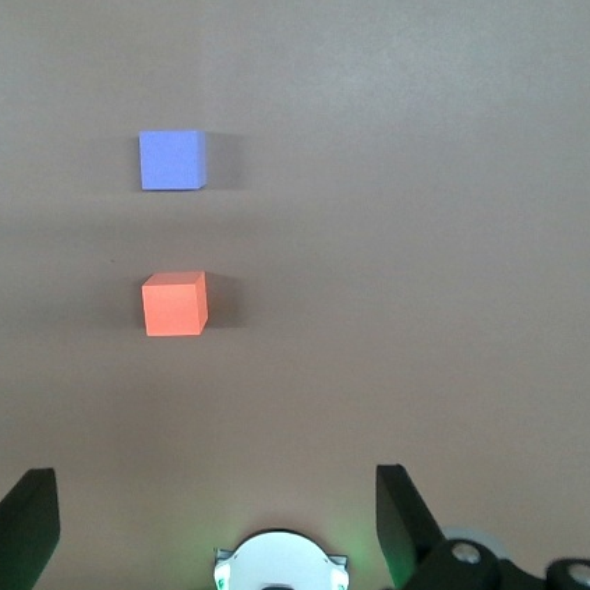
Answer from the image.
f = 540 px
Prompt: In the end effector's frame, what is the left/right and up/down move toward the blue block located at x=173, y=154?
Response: 2.7 inches left and 5.6 inches up

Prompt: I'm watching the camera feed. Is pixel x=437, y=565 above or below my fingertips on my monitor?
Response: below

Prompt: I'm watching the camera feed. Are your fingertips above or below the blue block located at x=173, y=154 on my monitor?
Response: below

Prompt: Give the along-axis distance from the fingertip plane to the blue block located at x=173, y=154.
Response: 16.5 inches

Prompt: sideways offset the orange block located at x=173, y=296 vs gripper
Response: 2.9 inches left

